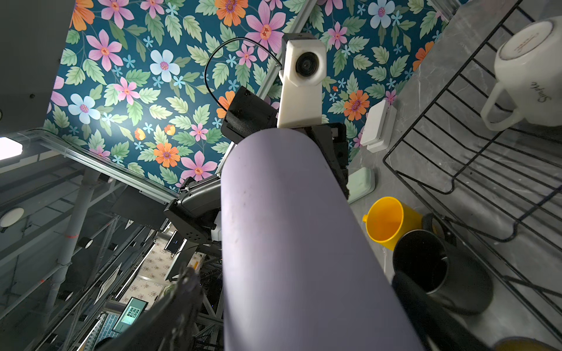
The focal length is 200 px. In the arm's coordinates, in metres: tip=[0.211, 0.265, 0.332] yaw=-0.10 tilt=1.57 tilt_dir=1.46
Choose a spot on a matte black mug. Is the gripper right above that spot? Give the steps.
Matte black mug: pixel (451, 277)
Spot straight below the gripper: (291, 281)
Gap right in the picture ≈ 0.009 m
Gap up in the picture ≈ 0.092 m
Picture right, in the arm's axes = (cos(yaw), sin(yaw)) = (cos(-0.10), sin(-0.10)) = (0.995, -0.100)
Picture up, in the arm's axes = (-sin(yaw), cos(yaw)) = (0.100, 0.995)
Move = gap right × picture right + gap up × picture up = 0.009 × (0.995, -0.100) + 0.092 × (0.100, 0.995) = (0.018, 0.091) m
Goal = tip + move = (0.211, 0.265) + (0.018, 0.091) = (0.229, 0.356) m
Length of the move = √(0.018² + 0.091²) = 0.093 m
Lined up (within 0.02 m)? 0.093 ≥ 0.02, so no
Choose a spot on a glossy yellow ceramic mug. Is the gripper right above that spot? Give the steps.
Glossy yellow ceramic mug: pixel (391, 218)
Spot straight below the gripper: (291, 281)
Gap right in the picture ≈ -0.020 m (as if seen from straight overhead; perspective puts the point's pixel right of the landing spot)
Gap up in the picture ≈ 0.242 m
Picture right, in the arm's axes = (cos(yaw), sin(yaw)) = (cos(-0.10), sin(-0.10)) = (0.995, -0.100)
Picture up, in the arm's axes = (-sin(yaw), cos(yaw)) = (0.100, 0.995)
Move = gap right × picture right + gap up × picture up = -0.020 × (0.995, -0.100) + 0.242 × (0.100, 0.995) = (0.004, 0.243) m
Goal = tip + move = (0.211, 0.265) + (0.004, 0.243) = (0.215, 0.508) m
Length of the move = √(0.004² + 0.243²) = 0.243 m
Lined up (within 0.02 m)? 0.243 ≥ 0.02, so no
